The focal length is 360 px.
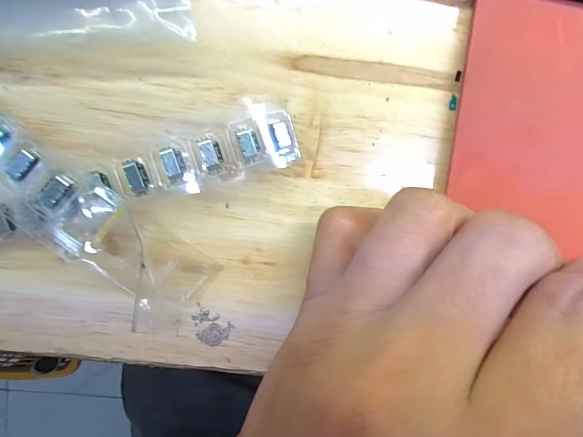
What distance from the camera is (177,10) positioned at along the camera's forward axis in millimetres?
106

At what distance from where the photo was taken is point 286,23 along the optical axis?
0.12 m

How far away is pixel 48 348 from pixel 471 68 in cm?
17.0

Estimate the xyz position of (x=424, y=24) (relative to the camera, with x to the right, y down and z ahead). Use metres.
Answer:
(0.044, -0.065, 0.119)

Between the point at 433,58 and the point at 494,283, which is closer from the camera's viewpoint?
the point at 494,283

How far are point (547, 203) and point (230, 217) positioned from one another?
0.11 metres

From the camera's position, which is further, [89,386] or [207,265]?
[89,386]

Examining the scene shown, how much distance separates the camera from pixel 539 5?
0.365ft

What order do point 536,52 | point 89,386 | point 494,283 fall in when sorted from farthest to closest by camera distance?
point 89,386 → point 536,52 → point 494,283

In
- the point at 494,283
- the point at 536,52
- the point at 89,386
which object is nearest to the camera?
the point at 494,283

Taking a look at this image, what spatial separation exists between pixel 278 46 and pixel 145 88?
0.05 metres

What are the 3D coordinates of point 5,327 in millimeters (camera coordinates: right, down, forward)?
(-99, 38, 125)

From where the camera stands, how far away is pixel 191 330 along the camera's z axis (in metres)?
0.13

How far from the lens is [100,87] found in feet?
0.39

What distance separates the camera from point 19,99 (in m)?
0.12

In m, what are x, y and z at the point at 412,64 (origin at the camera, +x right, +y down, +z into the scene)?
(0.041, -0.052, 0.121)

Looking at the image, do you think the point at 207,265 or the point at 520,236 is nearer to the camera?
the point at 520,236

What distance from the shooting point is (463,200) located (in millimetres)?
119

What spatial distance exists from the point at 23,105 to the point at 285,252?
0.325 ft

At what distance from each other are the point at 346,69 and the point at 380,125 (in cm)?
2.2

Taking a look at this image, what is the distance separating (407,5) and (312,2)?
0.103 ft

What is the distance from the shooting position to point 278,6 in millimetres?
118

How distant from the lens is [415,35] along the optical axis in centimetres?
12.0
